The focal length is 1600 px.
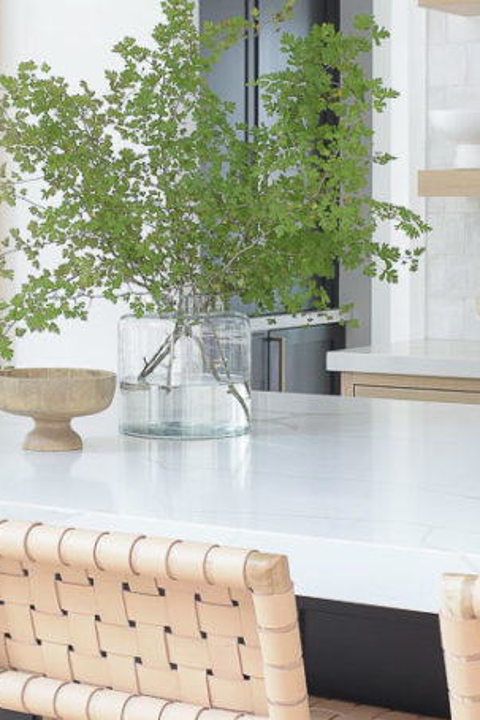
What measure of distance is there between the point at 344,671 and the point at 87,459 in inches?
19.4

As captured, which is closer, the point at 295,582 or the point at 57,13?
the point at 295,582

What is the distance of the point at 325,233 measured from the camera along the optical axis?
8.36ft

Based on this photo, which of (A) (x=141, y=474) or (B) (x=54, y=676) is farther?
(A) (x=141, y=474)

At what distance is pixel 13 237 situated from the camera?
2499mm

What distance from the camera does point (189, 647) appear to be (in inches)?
65.9

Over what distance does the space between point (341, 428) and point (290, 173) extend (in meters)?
0.43

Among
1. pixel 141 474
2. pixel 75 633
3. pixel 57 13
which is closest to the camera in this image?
pixel 75 633

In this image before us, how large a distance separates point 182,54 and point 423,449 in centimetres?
72

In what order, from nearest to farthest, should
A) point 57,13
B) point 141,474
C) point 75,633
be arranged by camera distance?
point 75,633
point 141,474
point 57,13

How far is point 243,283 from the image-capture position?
2.50 meters

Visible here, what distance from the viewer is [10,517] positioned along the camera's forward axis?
1973 mm

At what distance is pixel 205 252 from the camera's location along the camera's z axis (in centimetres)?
249

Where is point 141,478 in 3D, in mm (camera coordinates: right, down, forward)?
(-132, 157, 2151)

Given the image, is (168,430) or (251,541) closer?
(251,541)

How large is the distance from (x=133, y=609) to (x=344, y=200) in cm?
103

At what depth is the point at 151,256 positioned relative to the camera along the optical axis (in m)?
2.45

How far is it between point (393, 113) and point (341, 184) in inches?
159

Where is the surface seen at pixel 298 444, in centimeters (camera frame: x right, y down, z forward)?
(9, 13, 245)

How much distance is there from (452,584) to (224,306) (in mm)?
1161

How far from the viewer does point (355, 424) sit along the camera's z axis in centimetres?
269

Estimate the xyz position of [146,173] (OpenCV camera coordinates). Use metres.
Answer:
(-0.15, -0.29, 2.49)

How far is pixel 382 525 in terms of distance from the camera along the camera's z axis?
1814 millimetres
